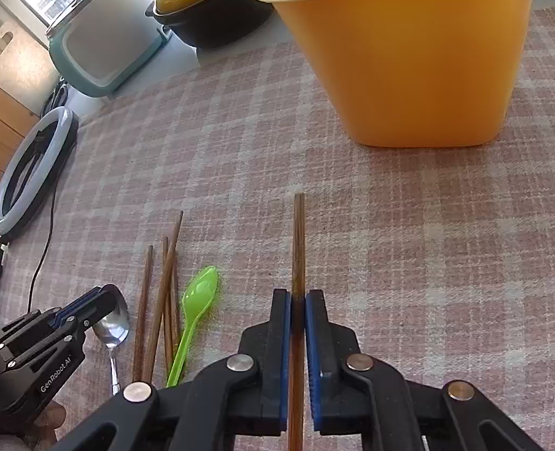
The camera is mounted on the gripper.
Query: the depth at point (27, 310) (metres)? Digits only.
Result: 0.335
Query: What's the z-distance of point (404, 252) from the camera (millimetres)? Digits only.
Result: 189
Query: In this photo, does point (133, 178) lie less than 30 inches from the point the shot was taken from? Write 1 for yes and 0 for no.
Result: 1
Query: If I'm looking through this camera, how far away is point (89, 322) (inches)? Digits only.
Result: 8.7
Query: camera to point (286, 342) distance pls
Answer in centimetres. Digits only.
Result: 9.1
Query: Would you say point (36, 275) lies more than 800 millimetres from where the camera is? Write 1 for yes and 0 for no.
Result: 0
